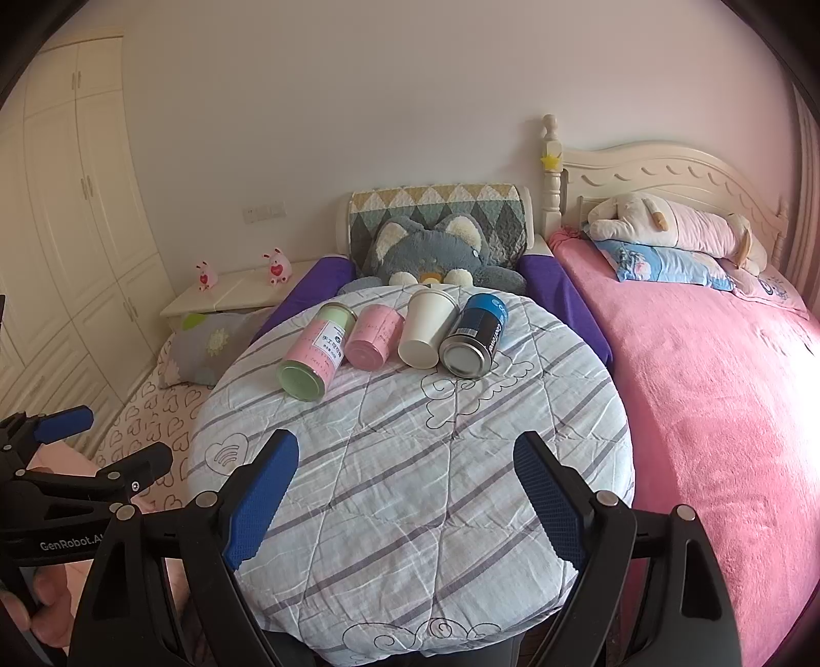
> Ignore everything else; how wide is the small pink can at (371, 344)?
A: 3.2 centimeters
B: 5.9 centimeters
B
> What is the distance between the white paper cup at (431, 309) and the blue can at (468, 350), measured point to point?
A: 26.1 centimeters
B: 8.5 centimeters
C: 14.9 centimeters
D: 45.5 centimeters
B
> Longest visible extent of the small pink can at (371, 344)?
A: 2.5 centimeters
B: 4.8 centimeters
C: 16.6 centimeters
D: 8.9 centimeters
D
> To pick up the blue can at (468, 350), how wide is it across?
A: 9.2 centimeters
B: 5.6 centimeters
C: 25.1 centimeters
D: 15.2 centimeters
B
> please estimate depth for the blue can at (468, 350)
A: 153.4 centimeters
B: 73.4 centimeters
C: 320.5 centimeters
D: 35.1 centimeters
D
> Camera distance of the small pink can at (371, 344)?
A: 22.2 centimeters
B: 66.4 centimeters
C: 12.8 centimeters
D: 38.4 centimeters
D
